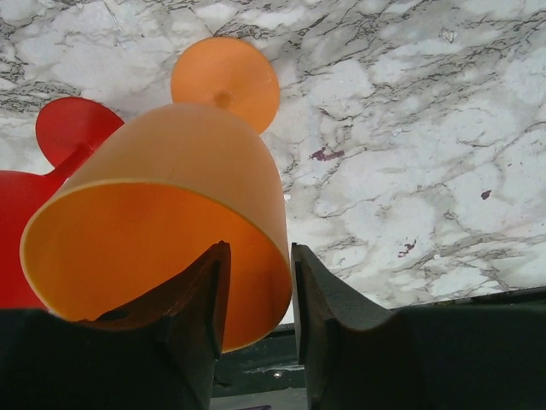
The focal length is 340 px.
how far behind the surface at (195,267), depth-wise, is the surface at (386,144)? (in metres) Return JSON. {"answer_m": 0.147}
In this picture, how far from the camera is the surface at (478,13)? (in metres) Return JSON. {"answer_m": 0.206}
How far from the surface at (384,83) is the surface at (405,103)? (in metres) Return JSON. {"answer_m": 0.023}
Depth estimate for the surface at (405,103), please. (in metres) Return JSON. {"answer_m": 0.239}
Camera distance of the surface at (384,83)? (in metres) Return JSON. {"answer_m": 0.231}
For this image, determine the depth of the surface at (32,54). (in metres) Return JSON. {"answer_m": 0.218}
